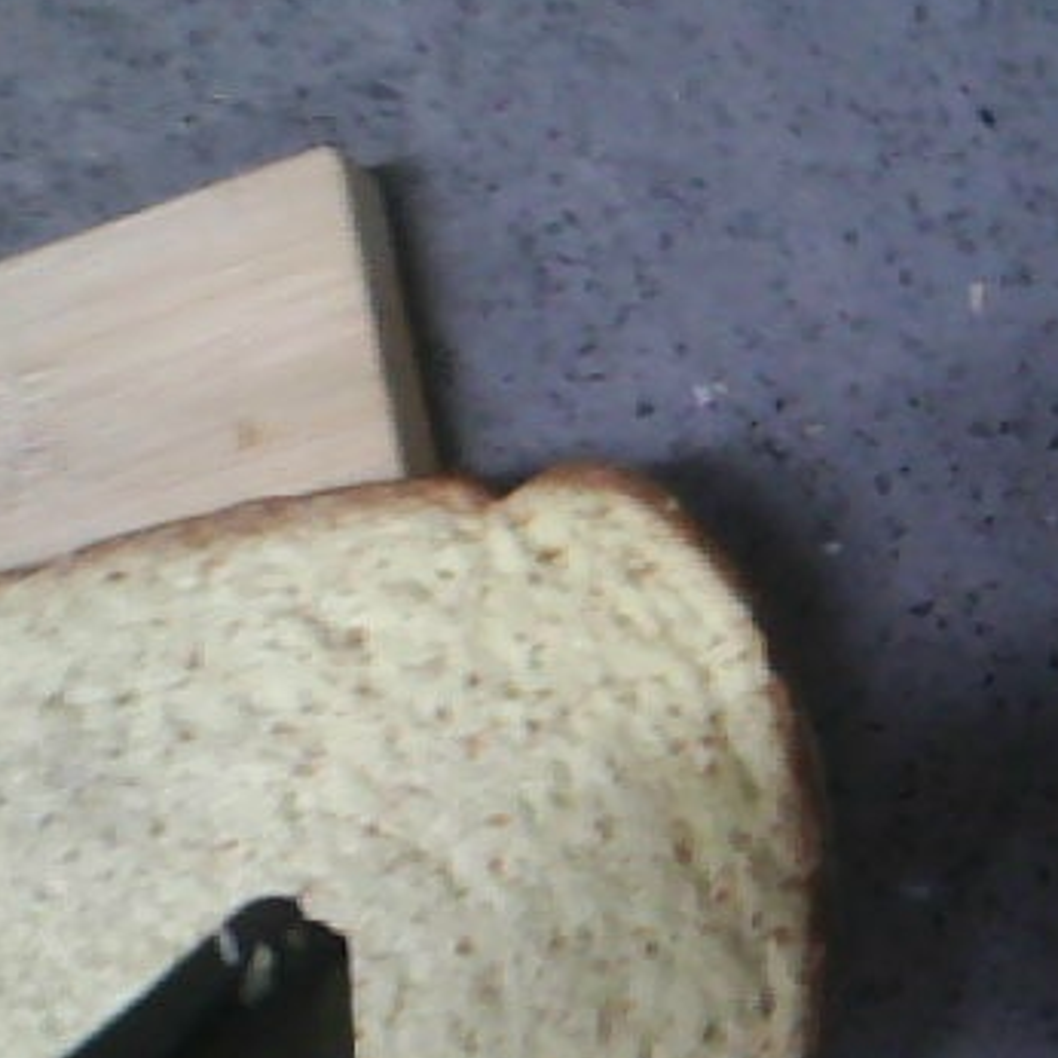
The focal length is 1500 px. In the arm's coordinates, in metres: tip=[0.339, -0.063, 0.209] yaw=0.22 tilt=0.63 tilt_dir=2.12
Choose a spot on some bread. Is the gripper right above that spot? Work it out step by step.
Bread: pixel (441, 710)
Spot straight below the gripper: (890, 969)
Offset right in the picture ≈ -0.052 m
Offset up in the picture ≈ 0.033 m
Picture right, in the arm's axes = (cos(yaw), sin(yaw)) = (cos(0.22), sin(0.22)) = (0.976, 0.218)
Picture up, in the arm's axes = (-sin(yaw), cos(yaw)) = (-0.218, 0.976)
Move = offset right * picture right + offset up * picture up = -0.052 * (0.976, 0.218) + 0.033 * (-0.218, 0.976) = (-0.058, 0.021) m
Goal = tip + move = (0.339, -0.063) + (-0.058, 0.021) = (0.281, -0.042) m
Distance to move = sqrt((-0.058)^2 + 0.021^2) = 0.062 m
Lined up (within 0.02 m)? 0.062 >= 0.02, so no
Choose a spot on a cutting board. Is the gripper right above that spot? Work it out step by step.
Cutting board: pixel (197, 356)
Spot straight below the gripper: (890, 969)
Offset right in the picture ≈ -0.098 m
Offset up in the picture ≈ 0.093 m
Picture right, in the arm's axes = (cos(yaw), sin(yaw)) = (cos(0.22), sin(0.22)) = (0.976, 0.218)
Picture up, in the arm's axes = (-sin(yaw), cos(yaw)) = (-0.218, 0.976)
Move = offset right * picture right + offset up * picture up = -0.098 * (0.976, 0.218) + 0.093 * (-0.218, 0.976) = (-0.116, 0.069) m
Goal = tip + move = (0.339, -0.063) + (-0.116, 0.069) = (0.223, 0.006) m
Distance to move = sqrt((-0.116)^2 + 0.069^2) = 0.135 m
Lined up (within 0.02 m)? 0.135 >= 0.02, so no
